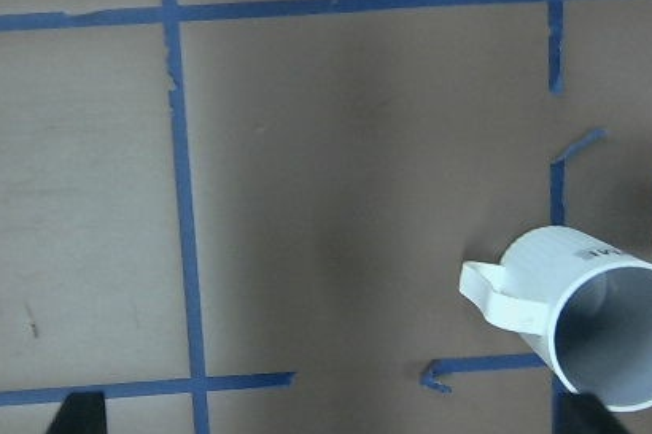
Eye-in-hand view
the cup at (608, 318) from gripper fingertips ... 37.0 centimetres.
